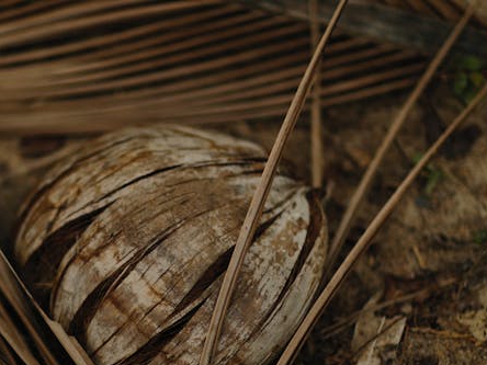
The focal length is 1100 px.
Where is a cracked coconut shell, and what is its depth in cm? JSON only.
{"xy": [169, 260], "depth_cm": 71.1}
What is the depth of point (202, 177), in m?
0.740
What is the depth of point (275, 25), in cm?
88.2
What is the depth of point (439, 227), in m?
0.837
